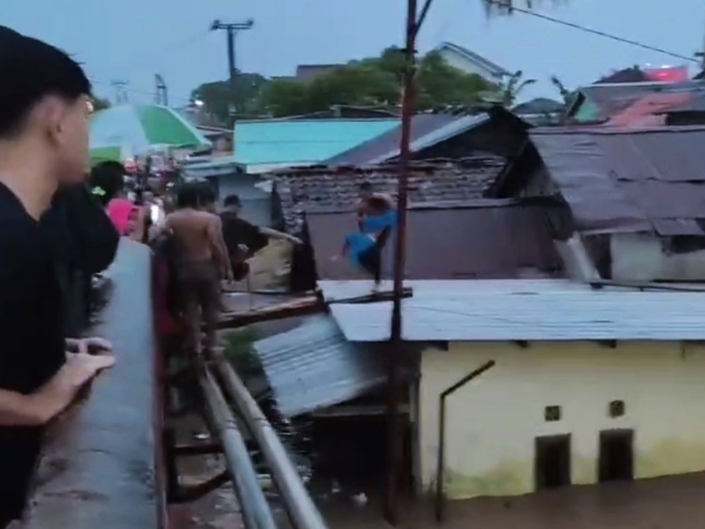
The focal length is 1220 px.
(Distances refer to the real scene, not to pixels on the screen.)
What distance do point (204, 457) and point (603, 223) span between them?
19.9 feet

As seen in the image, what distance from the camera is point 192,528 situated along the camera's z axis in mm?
6161

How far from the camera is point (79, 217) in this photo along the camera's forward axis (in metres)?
3.25

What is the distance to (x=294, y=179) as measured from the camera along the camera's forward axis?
73.0 feet

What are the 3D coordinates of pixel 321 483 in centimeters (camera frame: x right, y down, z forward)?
(-31, 215, 1197)

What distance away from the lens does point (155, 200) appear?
17.5 meters

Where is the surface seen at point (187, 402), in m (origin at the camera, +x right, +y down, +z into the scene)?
(-0.77, 0.65, 5.74)

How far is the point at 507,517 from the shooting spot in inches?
445

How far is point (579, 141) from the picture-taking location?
15.5m

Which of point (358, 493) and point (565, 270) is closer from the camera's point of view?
point (358, 493)

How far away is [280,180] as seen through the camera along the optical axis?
2294 cm

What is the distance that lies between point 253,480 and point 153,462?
90cm

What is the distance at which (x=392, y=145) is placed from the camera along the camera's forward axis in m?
28.0

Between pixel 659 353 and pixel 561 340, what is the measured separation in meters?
1.46

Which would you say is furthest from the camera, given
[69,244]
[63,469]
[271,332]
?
[271,332]

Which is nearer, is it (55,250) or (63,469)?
(55,250)

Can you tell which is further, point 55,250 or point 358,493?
point 358,493

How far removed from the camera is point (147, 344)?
3445mm

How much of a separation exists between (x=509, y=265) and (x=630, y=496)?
4058mm

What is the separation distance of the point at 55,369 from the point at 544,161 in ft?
44.8

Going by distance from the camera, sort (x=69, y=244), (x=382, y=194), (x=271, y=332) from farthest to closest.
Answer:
(x=382, y=194) → (x=271, y=332) → (x=69, y=244)

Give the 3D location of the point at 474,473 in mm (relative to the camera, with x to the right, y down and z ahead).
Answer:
(1160, 1996, 11614)

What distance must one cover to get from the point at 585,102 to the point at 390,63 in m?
16.2
